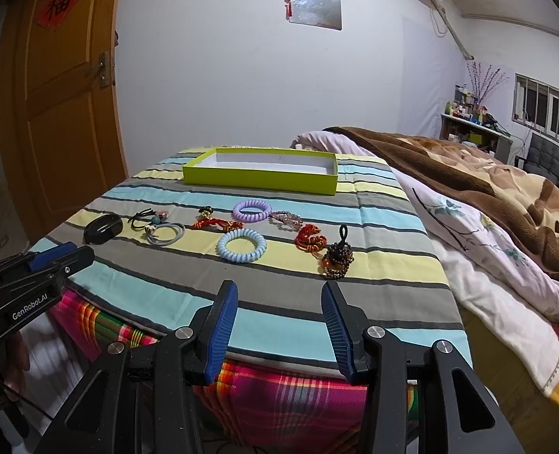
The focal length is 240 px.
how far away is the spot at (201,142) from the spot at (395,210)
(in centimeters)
132.8cm

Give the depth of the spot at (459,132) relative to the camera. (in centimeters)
179.1cm

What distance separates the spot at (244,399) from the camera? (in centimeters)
12.7cm

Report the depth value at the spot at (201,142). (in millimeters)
1364mm

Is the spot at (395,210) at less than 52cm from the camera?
yes

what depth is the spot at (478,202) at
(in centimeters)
47.8cm

